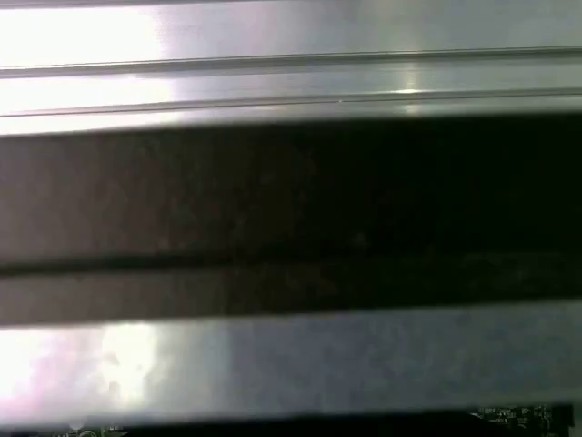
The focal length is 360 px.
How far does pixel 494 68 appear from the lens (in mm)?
200

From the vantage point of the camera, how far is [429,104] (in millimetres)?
198

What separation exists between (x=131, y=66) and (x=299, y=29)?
9.4cm

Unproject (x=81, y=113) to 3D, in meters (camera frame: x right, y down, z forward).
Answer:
(-0.113, -0.059, 0.194)

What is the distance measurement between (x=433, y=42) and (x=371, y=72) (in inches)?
1.45

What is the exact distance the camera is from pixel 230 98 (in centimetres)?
19.7

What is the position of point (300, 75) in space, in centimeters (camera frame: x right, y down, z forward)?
(0.6, -8.1, 19.8)

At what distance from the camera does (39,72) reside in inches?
7.62

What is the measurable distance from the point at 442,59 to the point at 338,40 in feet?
0.193

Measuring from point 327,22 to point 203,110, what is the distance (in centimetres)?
8.3

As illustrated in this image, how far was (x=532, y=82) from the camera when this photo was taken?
200 millimetres

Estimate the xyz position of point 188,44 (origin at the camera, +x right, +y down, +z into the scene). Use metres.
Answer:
(-0.054, -0.096, 0.194)

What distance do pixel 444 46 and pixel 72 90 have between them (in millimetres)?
205

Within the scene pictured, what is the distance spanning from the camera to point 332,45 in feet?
0.639

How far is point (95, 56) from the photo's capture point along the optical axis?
19.3cm

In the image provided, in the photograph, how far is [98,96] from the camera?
0.195 metres

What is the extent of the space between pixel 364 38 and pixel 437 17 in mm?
42

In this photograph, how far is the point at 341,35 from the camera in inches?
7.66
